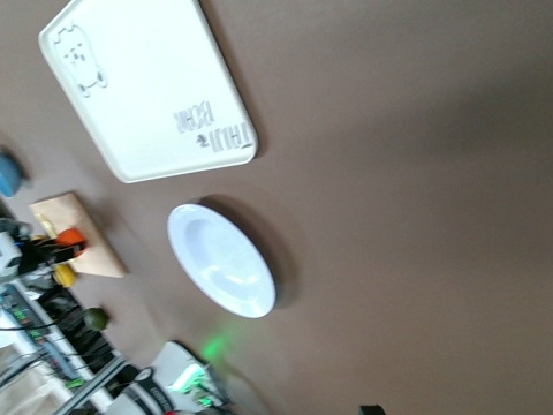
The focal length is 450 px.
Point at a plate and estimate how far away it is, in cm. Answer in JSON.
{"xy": [216, 254], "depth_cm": 75.7}
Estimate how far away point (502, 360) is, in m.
0.49
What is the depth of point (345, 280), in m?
0.59
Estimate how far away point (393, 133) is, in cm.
41.4
